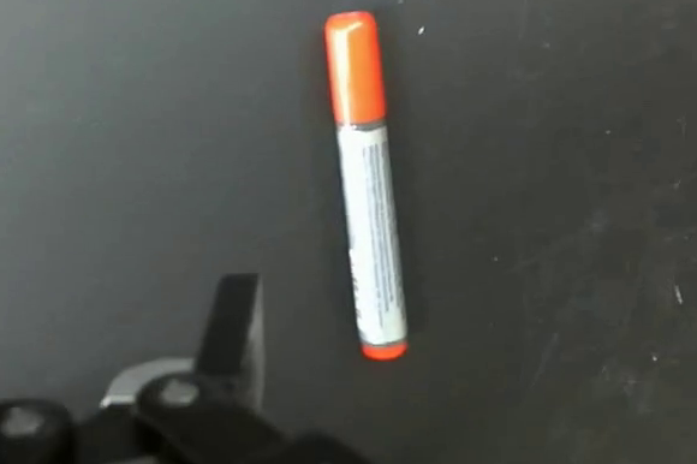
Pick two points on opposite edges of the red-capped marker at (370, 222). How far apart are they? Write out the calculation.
Actual span ≈ 13.2 cm
Endpoints: (348, 12), (386, 360)
Span in the image = sqrt((386 - 348)^2 + (360 - 12)^2) = 350 px
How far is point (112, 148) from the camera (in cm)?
31.3
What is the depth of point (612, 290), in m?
0.363
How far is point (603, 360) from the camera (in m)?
0.373
